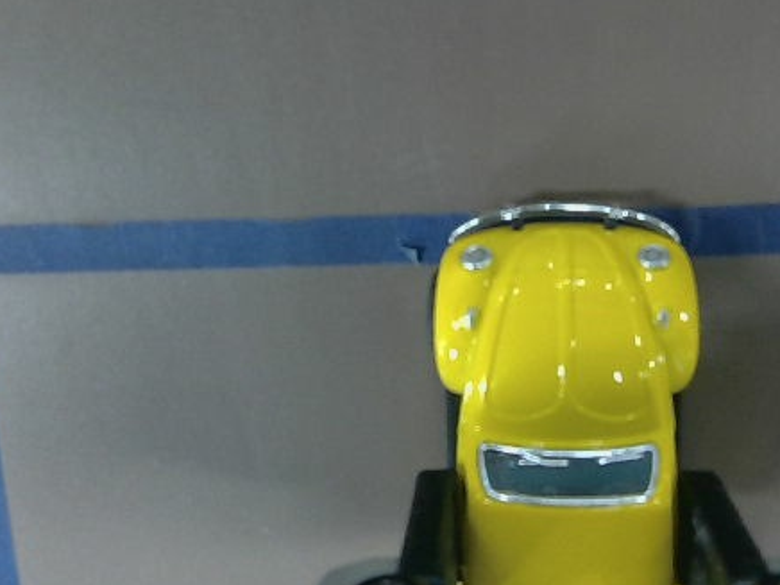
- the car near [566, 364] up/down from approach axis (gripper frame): 36 mm up
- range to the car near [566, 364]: 140 mm
